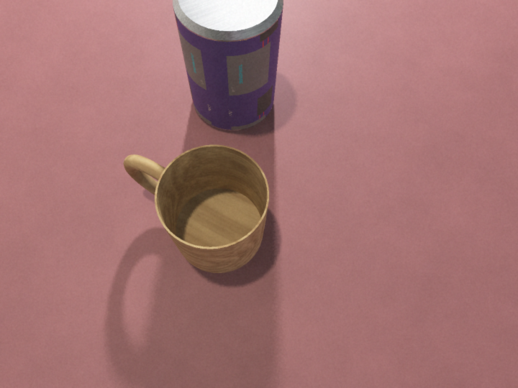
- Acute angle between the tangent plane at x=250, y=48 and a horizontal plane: 90 degrees
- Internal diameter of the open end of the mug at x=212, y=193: 0.07 metres
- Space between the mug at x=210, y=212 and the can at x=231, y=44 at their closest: 0.05 metres
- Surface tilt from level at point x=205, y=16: 0 degrees
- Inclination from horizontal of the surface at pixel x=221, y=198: 0 degrees
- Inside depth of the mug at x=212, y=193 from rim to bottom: 0.06 metres
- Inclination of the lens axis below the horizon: 66 degrees
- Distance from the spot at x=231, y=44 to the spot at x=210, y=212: 0.13 metres
